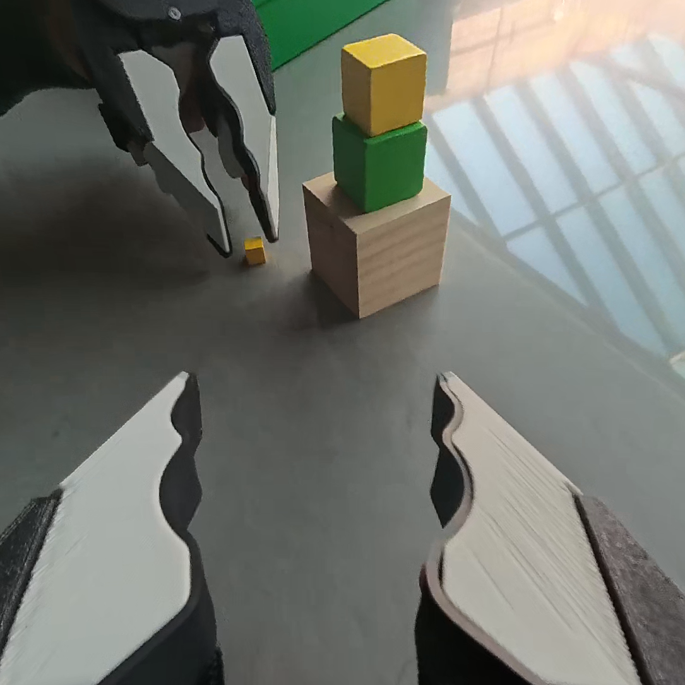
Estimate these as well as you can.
Question: the depth at the yellow cube at (383, 82)? Tell me briefly.
Answer: About 212 millimeters from the camera.

Question: am i right that the table at (635, 213) is further from camera than the larger plain wooden block at (375, 245)
Answer: Yes

Question: i need the depth for the green cube at (379, 160)
Answer in a sentence.
Answer: I'd say 227 millimeters.

